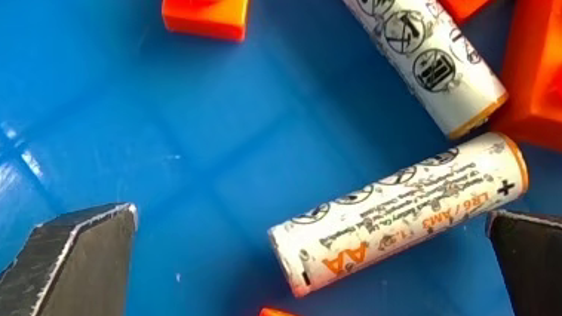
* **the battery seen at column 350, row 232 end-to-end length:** 49mm.
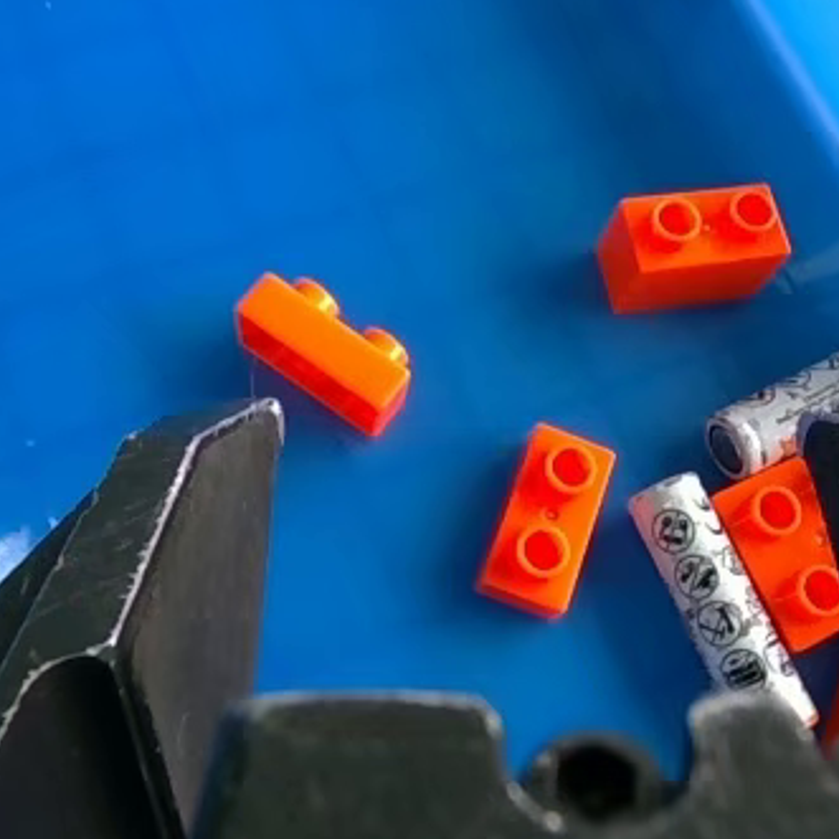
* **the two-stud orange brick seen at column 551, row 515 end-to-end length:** 29mm.
